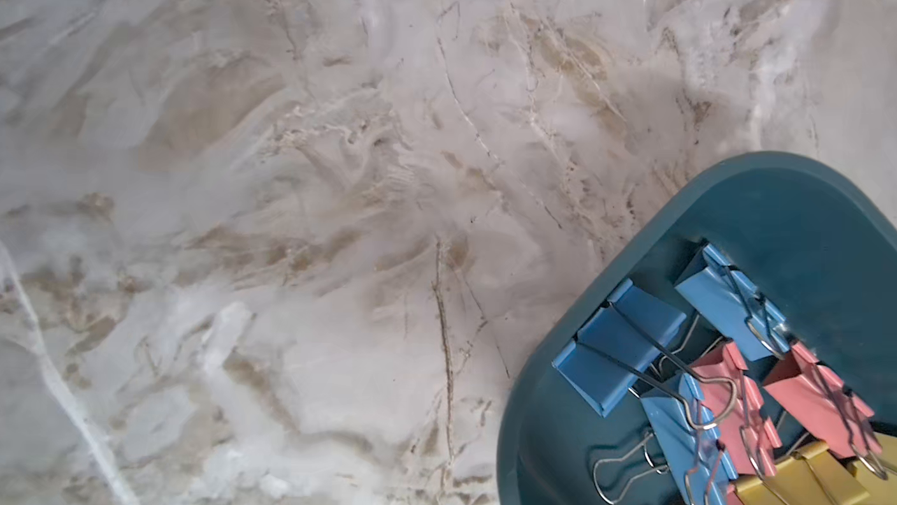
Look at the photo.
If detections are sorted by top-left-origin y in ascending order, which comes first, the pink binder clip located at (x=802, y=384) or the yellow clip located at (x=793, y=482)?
The pink binder clip
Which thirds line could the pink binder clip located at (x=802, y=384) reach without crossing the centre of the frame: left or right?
Right
